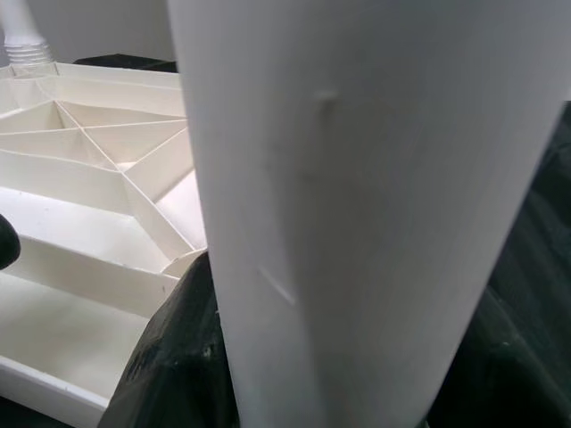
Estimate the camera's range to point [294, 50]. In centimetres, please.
Approximately 4.3 centimetres

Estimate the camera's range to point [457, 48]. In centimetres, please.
Approximately 4.2 centimetres

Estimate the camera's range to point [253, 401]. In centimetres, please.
Approximately 6.0 centimetres

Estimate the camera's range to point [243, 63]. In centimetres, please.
Approximately 4.7 centimetres

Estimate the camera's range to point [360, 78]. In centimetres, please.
Approximately 4.3 centimetres

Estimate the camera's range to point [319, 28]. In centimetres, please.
Approximately 4.2 centimetres

